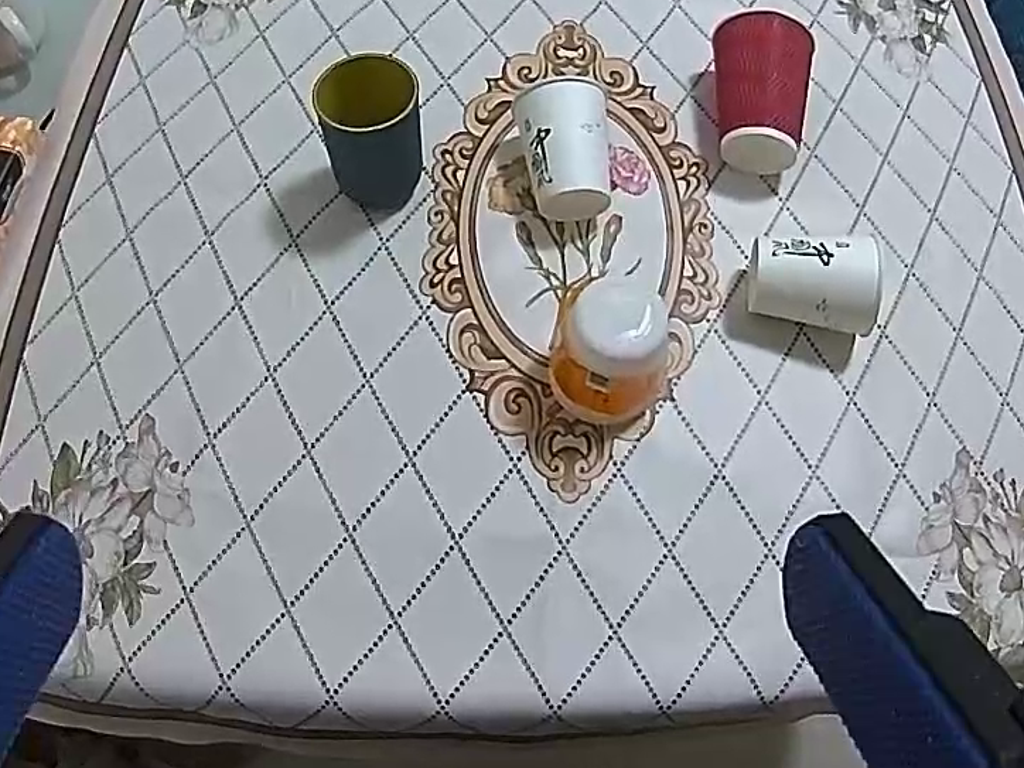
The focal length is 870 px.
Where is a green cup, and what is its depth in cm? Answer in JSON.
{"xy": [369, 94], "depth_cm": 61.5}
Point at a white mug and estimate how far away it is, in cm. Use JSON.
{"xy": [802, 279], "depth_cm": 55.2}
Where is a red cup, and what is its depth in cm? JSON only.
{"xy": [763, 55], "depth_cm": 62.8}
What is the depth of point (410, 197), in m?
0.667
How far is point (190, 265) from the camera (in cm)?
65.0
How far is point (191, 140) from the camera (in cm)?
71.0
